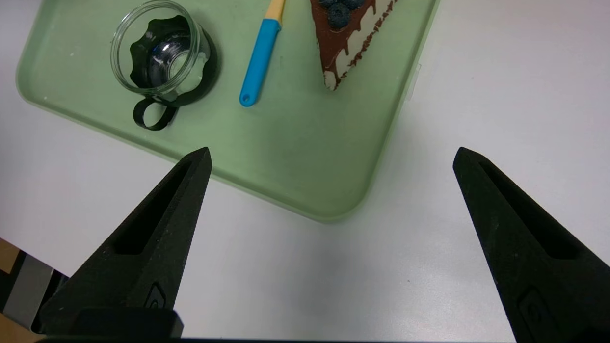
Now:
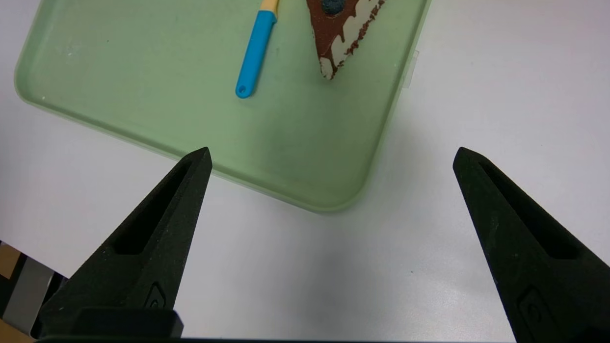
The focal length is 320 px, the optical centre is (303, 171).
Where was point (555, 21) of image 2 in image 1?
[556, 39]
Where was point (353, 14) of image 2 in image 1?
[358, 29]
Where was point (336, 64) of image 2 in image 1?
[340, 75]
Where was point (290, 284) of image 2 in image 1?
[290, 290]
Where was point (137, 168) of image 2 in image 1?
[140, 172]
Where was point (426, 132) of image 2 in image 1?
[426, 145]
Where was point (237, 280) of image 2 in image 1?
[238, 285]
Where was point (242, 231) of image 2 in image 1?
[243, 237]
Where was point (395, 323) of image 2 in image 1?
[392, 330]
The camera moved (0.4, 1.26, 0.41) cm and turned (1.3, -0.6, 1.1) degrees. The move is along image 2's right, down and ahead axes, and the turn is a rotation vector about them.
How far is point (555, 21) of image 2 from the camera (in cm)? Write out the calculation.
Match in image 1: (556, 39)
Lens distortion: small
Corrected for the turn = (556, 39) rotated by (-1.3, 0.6, -1.1) degrees = (557, 42)
Shift in y = 42 - 21 = 21 px
Pixels from centre = 42 - 171 = -129 px
Depth = (focal length * move down - pixels from centre * move ahead) / shift = (320 * 1.26 - (-129) * 0.41) / 21 = (403.2 - (-52.89)) / 21 = 456.09 / 21 = 21.7 cm
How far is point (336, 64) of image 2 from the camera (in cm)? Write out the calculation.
Match in image 1: (340, 75)
Lens distortion: small
Corrected for the turn = (340, 75) rotated by (-1.3, 0.6, -1.1) degrees = (341, 82)
Shift in y = 82 - 64 = 18 px
Pixels from centre = 82 - 171 = -89 px
Depth = (focal length * move down - pixels from centre * move ahead) / shift = (320 * 1.26 - (-89) * 0.41) / 18 = (403.2 - (-36.49)) / 18 = 439.69 / 18 = 24.4 cm
